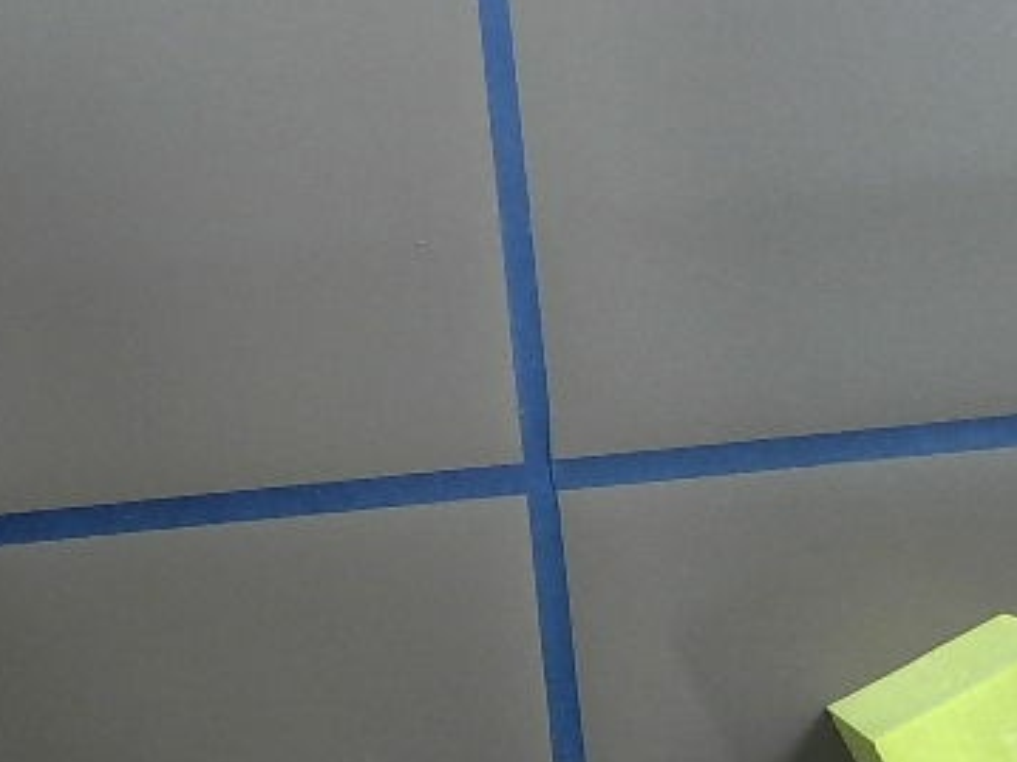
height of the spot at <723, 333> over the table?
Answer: It's 0 mm up.
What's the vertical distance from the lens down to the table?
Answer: The camera is at 417 mm.
